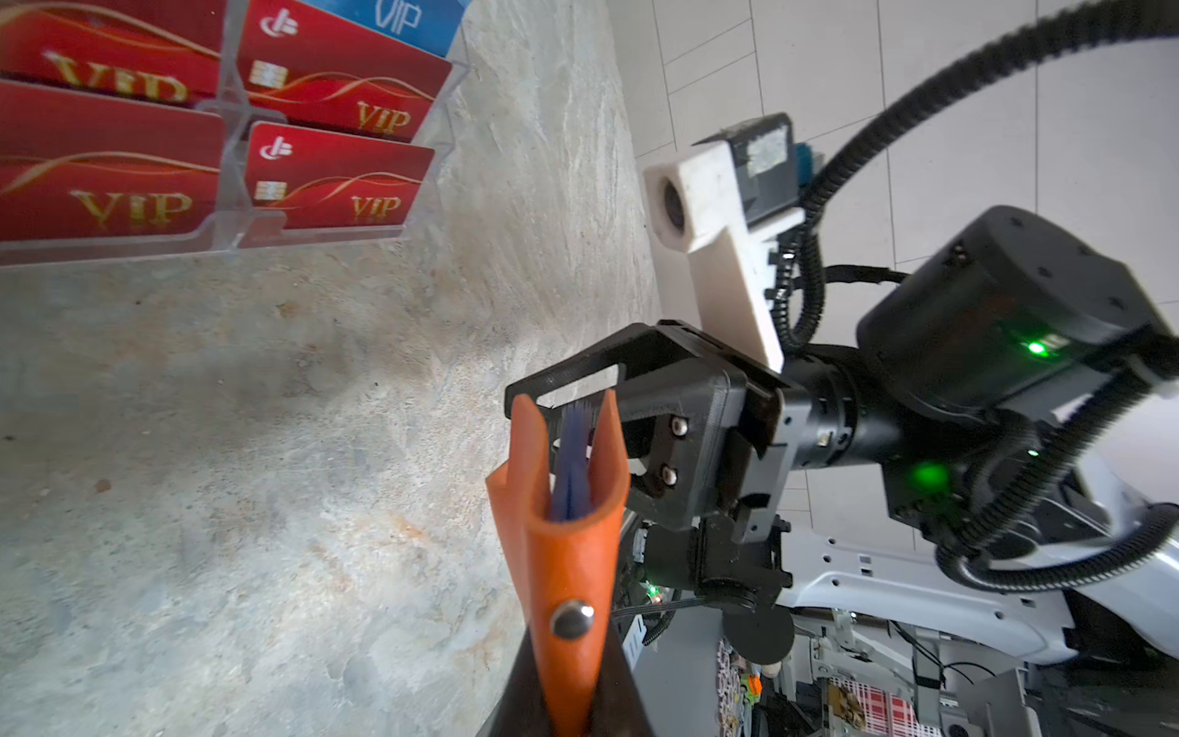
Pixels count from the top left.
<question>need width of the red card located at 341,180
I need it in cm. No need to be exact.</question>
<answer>Probably around 4 centimetres.</answer>
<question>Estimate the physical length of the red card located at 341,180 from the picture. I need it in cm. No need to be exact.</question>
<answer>It comes to about 8 centimetres.</answer>
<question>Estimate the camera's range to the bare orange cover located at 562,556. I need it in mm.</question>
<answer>Somewhere near 58 millimetres.</answer>
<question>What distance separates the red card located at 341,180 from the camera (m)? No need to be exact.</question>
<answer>Somewhere near 0.18 metres.</answer>
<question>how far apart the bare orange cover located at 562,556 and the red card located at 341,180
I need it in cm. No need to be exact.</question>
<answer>~20 centimetres</answer>
